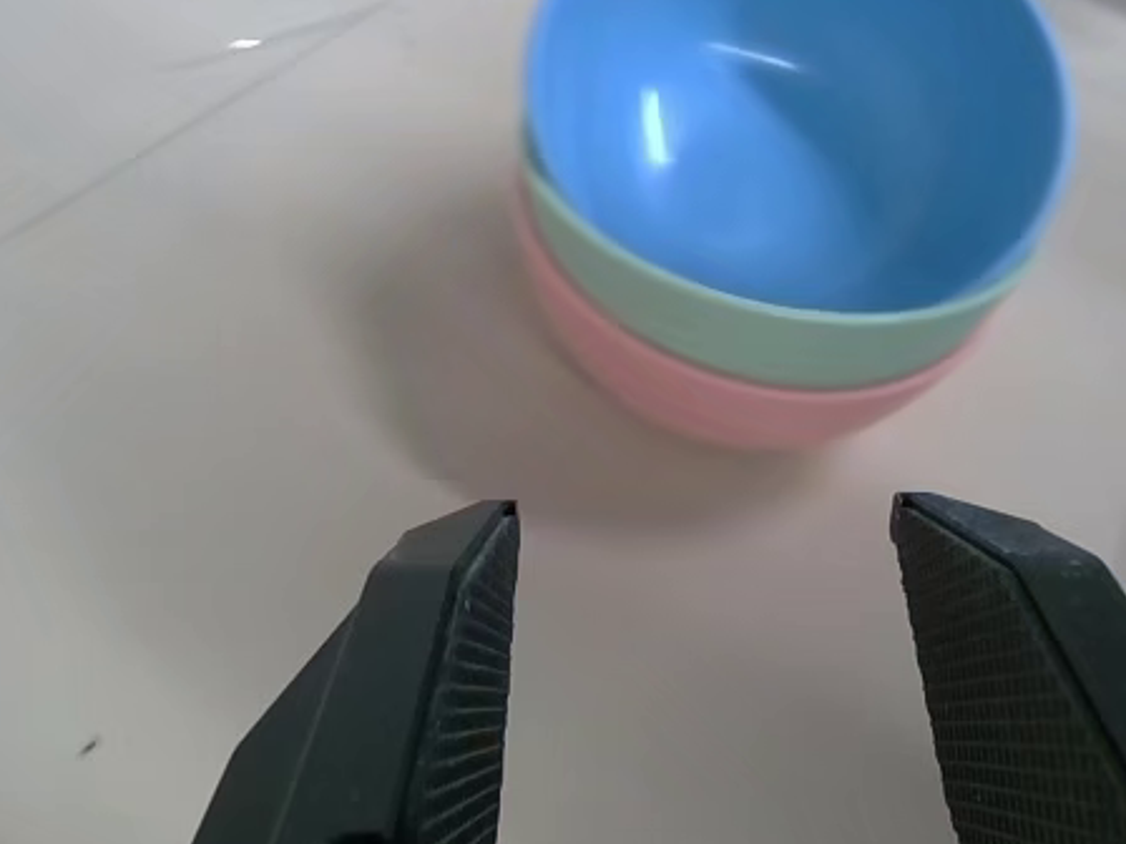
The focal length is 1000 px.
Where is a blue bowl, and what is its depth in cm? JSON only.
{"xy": [800, 94], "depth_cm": 29.5}
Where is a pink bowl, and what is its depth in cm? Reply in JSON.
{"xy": [727, 413], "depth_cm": 23.3}
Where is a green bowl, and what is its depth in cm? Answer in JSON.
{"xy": [755, 340], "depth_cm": 21.2}
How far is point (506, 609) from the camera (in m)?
0.091
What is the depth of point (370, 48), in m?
0.364
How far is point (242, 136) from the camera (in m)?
0.328
